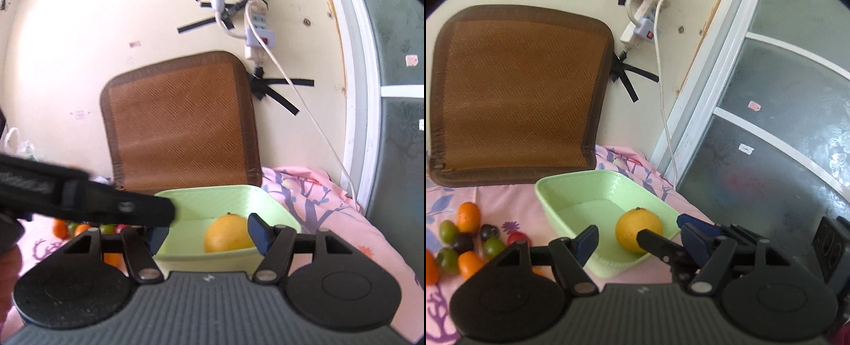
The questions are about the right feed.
**Question:** Which is nearest the camera out of the spot at column 740, row 57 and the green tray at column 574, row 191?
**Answer:** the green tray at column 574, row 191

**Question:** How far away does the spot at column 534, row 132 sit from the point where this was shot?
**Answer:** 14 inches

**Question:** Given the spot at column 483, row 158 and the spot at column 663, row 29, return the one closer to the camera.
**Answer:** the spot at column 483, row 158

**Question:** How far from the camera would you say the brown woven mat at column 516, row 93 is?
**Answer:** 11 inches

**Question:** What's the depth of the spot at column 490, row 190 in this frame?
**Answer:** 10 inches

**Question:** How far does the camera sit from the spot at column 582, row 175?
**Answer:** 12 inches

**Question:** For this image, determine the depth of the spot at column 781, row 231.
**Answer:** 16 inches

**Question:** Can you estimate how far the spot at column 781, row 231 is from the green tray at column 574, row 191?
**Answer:** 19 inches

